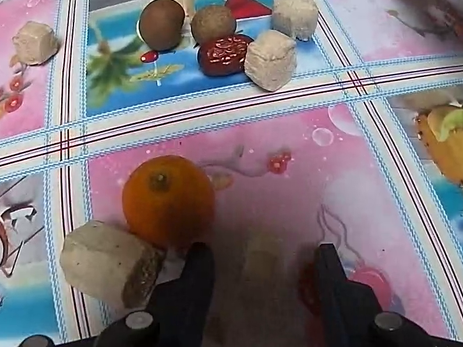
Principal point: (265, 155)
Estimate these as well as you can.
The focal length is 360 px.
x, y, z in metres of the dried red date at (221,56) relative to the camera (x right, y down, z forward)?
(-0.020, -0.047, 0.157)
